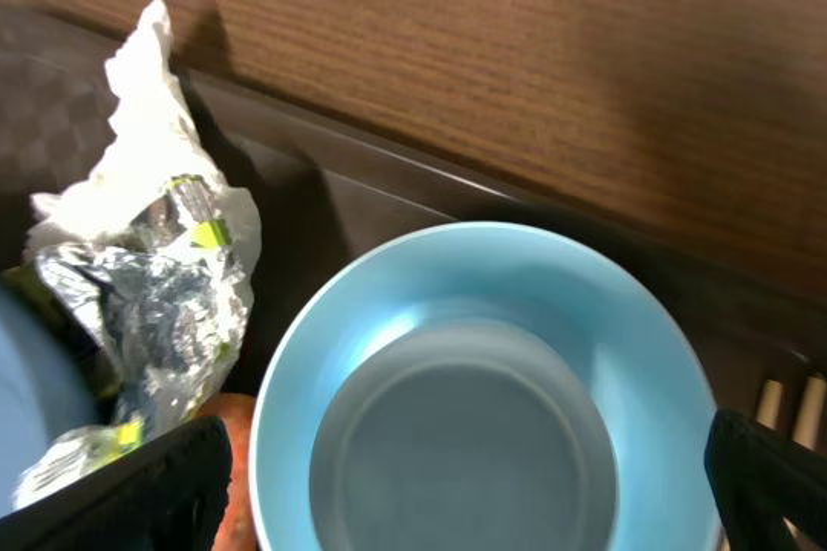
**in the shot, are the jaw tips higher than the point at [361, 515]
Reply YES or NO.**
YES.

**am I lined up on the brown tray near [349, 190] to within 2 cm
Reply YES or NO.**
NO.

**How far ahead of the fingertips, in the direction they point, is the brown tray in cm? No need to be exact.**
I'd say 11 cm.

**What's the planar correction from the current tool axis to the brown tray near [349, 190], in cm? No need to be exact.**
Go 4 cm left and 2 cm up.

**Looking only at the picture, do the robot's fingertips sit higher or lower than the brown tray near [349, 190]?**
In the picture, the robot's fingertips appear lower than the brown tray near [349, 190].

